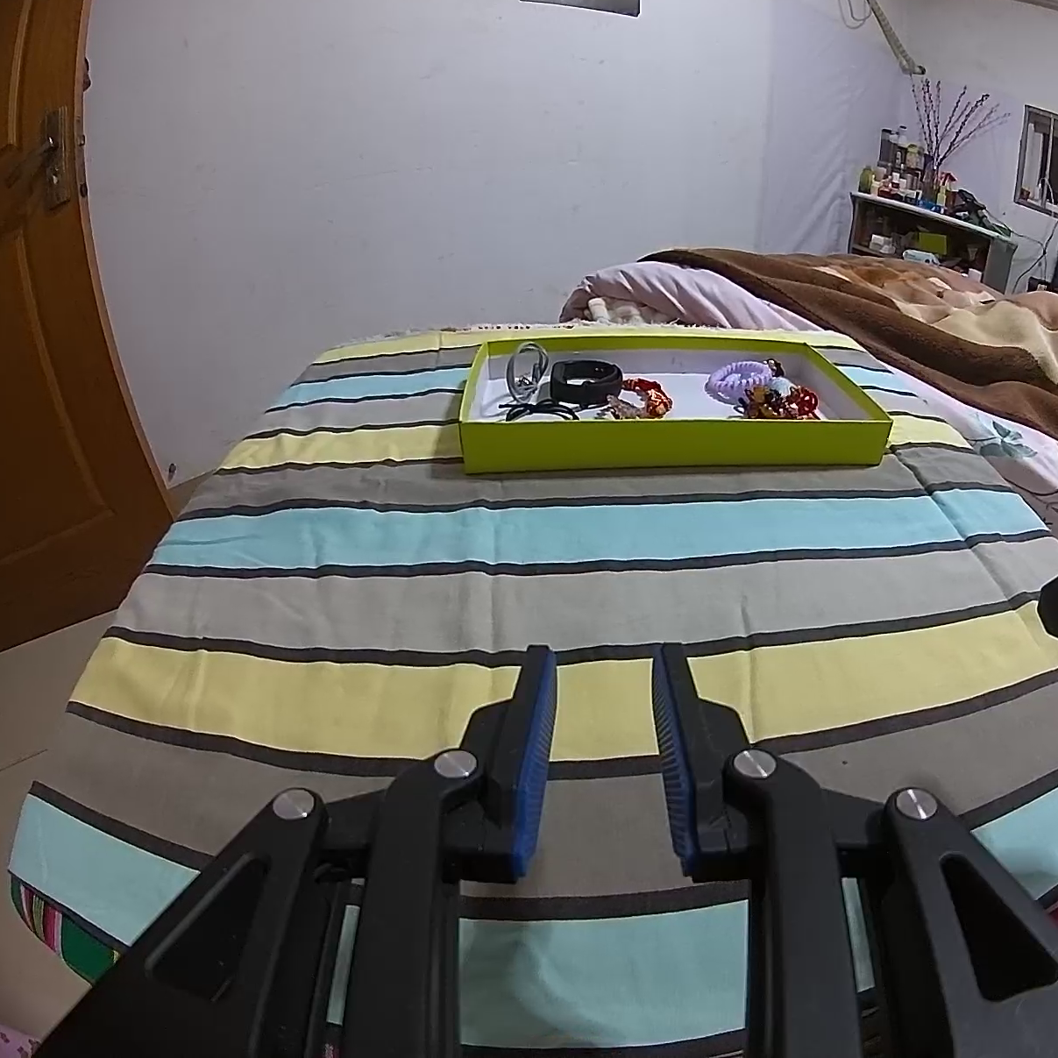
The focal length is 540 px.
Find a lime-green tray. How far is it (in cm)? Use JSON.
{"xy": [533, 443], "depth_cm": 30.3}
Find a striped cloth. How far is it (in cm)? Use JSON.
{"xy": [344, 592], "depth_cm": 23.4}
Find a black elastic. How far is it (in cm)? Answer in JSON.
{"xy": [582, 391], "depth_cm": 37.0}
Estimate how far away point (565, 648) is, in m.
0.216
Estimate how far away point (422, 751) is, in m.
0.174
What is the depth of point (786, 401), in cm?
37.8
